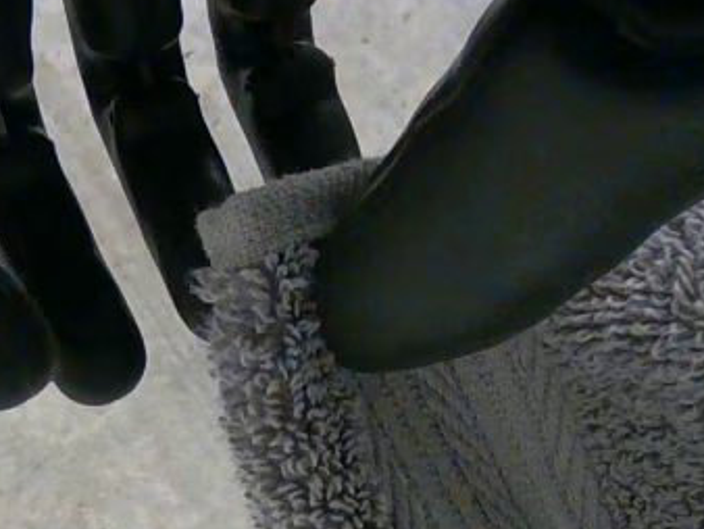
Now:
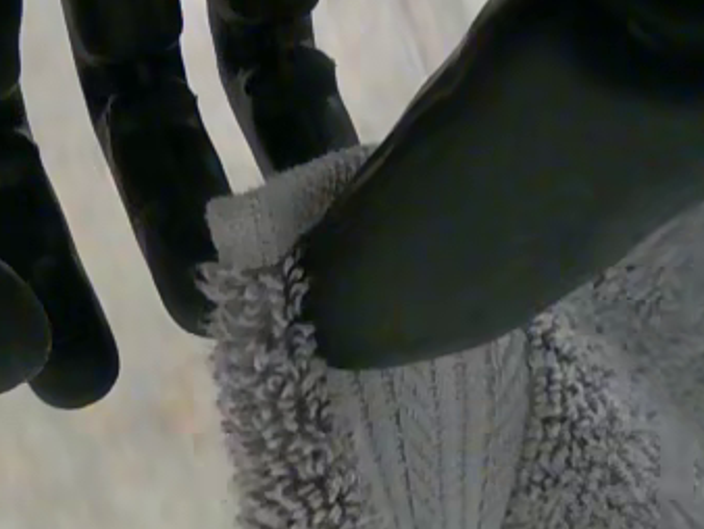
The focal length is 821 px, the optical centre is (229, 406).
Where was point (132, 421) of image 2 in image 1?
out of view
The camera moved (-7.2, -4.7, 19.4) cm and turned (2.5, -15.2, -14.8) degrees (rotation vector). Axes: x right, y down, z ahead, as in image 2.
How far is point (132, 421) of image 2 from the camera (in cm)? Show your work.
Same point in image 1: out of view, so can't triangulate
Depth: about 55.8 cm
